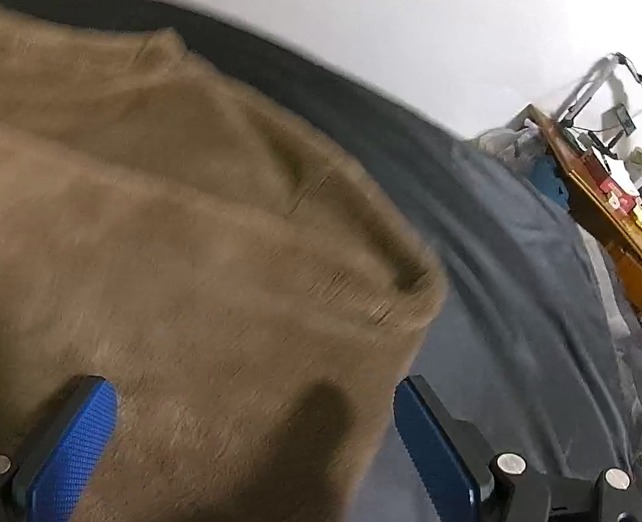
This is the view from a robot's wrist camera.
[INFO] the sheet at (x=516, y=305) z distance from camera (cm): 27.5
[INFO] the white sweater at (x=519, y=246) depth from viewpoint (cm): no white sweater in this image
